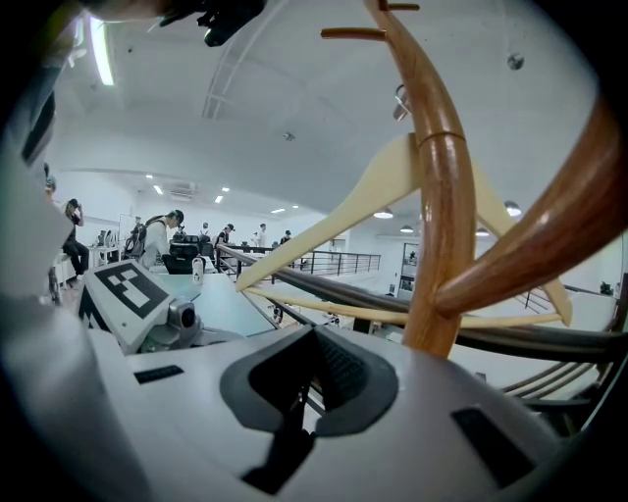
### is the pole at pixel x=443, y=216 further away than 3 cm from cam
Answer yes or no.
Yes

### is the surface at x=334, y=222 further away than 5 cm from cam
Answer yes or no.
Yes

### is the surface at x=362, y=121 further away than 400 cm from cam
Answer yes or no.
No

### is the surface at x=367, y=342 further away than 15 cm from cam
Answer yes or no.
No

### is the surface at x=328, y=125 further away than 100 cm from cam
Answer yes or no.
Yes

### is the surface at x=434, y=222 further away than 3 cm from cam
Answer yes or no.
Yes

